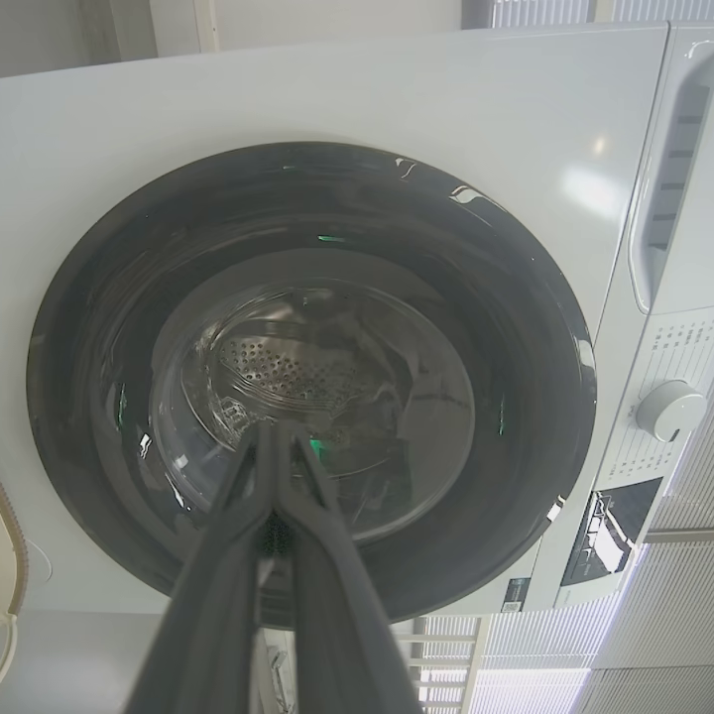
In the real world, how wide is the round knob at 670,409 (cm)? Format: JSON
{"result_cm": 5.4}
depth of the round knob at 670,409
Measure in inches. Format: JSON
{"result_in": 16.6}
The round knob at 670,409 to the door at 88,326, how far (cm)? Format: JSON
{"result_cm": 50.2}
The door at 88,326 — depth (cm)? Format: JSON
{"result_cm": 38.5}
